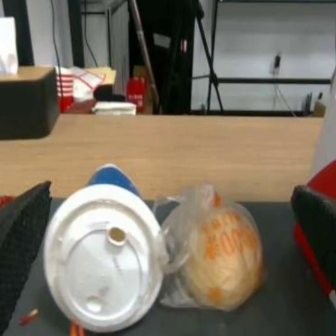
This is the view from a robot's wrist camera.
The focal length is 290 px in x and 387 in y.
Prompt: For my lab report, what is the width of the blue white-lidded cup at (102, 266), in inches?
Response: 3.4 in

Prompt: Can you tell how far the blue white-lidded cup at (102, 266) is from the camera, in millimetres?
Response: 207 mm

